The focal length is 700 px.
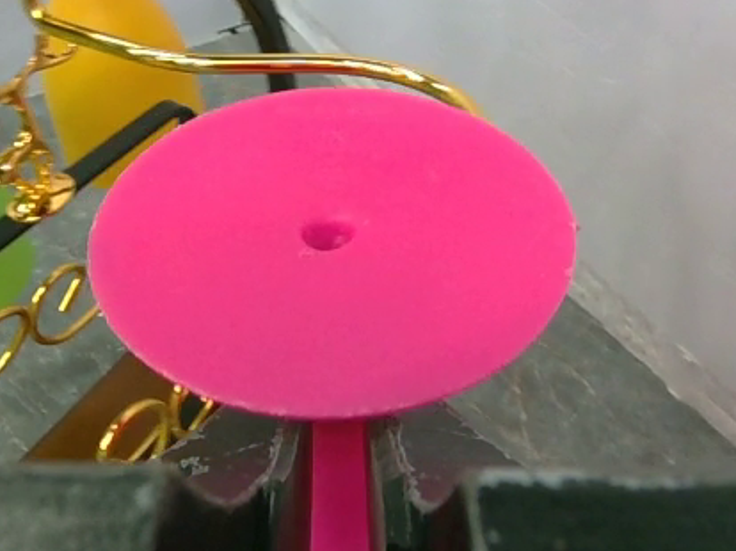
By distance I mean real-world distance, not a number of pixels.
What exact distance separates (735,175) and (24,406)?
0.397 m

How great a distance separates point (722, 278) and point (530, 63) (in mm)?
166

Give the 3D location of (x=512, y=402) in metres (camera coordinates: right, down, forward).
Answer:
(0.084, 0.073, 0.405)

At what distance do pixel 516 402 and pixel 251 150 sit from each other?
0.317 meters

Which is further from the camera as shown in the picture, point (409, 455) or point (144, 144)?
point (144, 144)

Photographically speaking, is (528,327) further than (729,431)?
No

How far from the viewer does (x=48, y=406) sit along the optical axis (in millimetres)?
395

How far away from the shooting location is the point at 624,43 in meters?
0.354

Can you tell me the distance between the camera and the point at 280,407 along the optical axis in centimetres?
8.5

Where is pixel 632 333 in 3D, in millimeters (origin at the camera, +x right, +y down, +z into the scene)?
(160, 35, 427)

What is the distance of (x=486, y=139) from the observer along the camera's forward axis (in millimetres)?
125

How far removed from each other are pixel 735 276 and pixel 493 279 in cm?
29.9

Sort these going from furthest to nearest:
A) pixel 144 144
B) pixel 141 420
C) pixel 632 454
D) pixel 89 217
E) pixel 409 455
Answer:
1. pixel 89 217
2. pixel 632 454
3. pixel 141 420
4. pixel 144 144
5. pixel 409 455

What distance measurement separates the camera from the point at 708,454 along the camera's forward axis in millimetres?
386

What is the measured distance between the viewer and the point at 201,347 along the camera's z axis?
92 mm

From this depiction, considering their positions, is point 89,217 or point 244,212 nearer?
point 244,212

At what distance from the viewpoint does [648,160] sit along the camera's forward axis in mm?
370

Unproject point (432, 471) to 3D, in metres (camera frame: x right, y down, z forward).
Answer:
(0.007, 0.021, 0.074)

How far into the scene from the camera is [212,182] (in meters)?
0.116

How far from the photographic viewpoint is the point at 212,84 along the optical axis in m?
0.623

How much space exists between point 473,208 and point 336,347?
0.035 meters

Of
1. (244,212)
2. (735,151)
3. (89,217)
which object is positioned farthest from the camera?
(89,217)
